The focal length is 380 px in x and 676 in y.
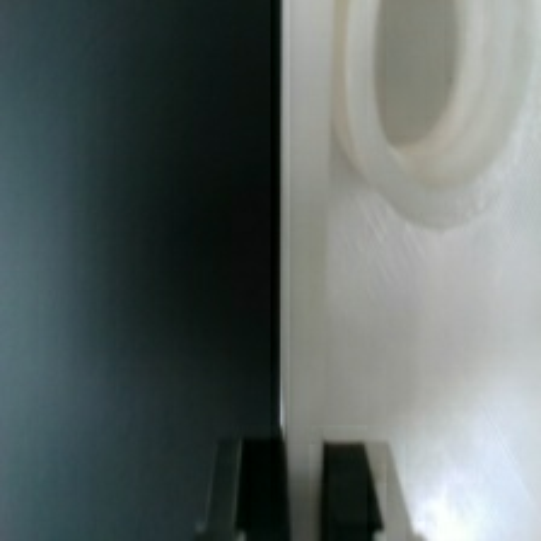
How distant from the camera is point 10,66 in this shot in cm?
9.7

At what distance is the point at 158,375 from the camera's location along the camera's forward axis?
0.366ft

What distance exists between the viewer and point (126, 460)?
11.5 centimetres

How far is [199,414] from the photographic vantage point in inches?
4.48

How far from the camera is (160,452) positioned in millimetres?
115

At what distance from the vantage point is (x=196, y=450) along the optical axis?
0.115 meters

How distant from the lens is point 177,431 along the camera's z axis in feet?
0.375
